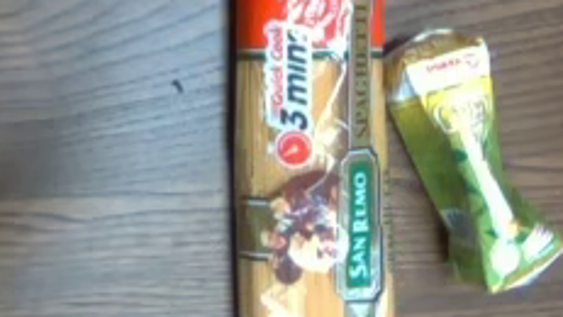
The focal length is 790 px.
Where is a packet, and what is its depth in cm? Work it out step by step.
Location: (508, 245)
Endpoints: (419, 35), (520, 283)
Apparent span = sqrt((520 - 419)**2 + (283 - 35)**2) = 268 px
Real span ~ 13.9 cm
Depth = focal length * real span / apparent span = 790 * 13.9 / 268 = 41.0 cm
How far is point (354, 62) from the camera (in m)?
0.42
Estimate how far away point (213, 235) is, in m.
0.43
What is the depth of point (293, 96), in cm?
40.9
